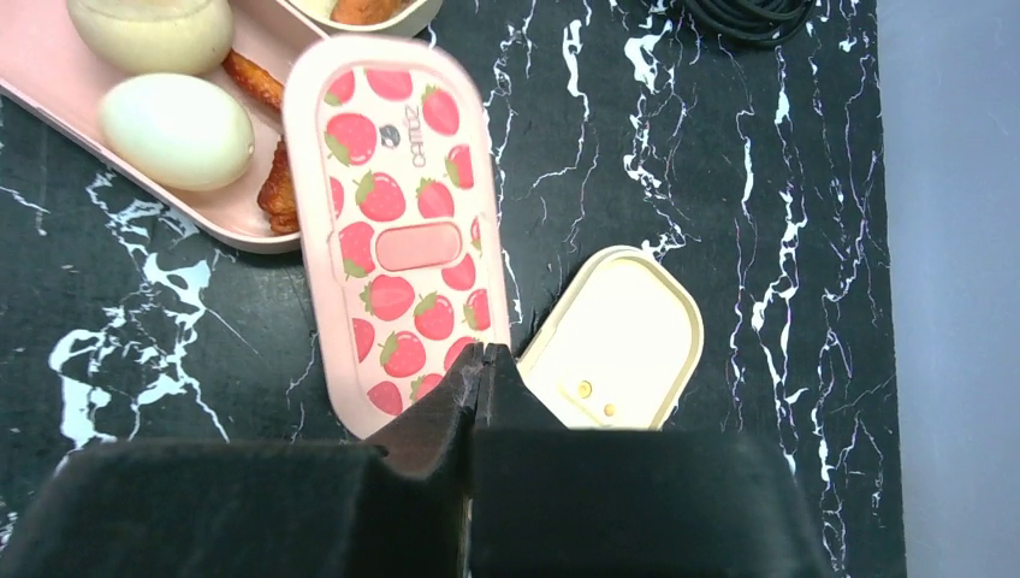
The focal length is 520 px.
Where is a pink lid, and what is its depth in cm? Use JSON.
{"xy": [387, 137], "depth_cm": 17.8}
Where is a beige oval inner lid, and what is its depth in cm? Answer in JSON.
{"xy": [610, 358], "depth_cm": 31.3}
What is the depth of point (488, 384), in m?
0.109
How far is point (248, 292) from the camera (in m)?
0.253
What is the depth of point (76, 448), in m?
0.224
